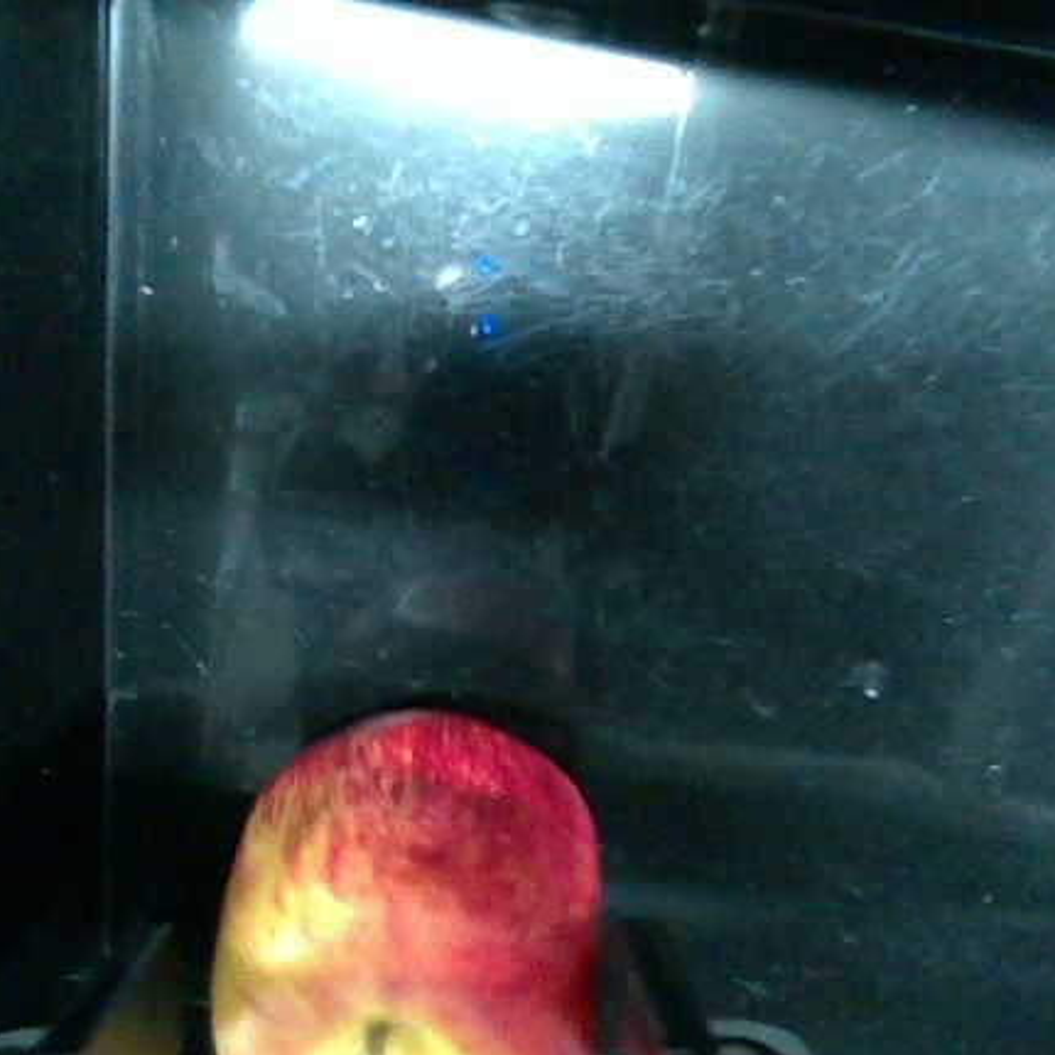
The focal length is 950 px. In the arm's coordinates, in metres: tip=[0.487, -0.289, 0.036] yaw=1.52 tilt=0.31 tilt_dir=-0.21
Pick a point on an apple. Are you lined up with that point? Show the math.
Apple: pixel (401, 943)
Where the gripper would land: (399, 959)
Error right in the picture ≈ 0.004 m
Error up in the picture ≈ 0.024 m
Picture right, in the arm's axes = (cos(yaw), sin(yaw)) = (cos(1.52), sin(1.52)) = (0.051, 0.999)
Picture up, in the arm's axes = (-sin(yaw), cos(yaw)) = (-0.999, 0.051)
Move = error right · picture right + error up · picture up = 0.004 · (0.051, 0.999) + 0.024 · (-0.999, 0.051) = (-0.024, 0.005) m
Goal = tip + move = (0.487, -0.289) + (-0.024, 0.005) = (0.463, -0.284) m
Length of the move = √((-0.024)² + 0.005²) = 0.025 m
Lined up (within 0.02 m)? 0.025 ≥ 0.02, so no
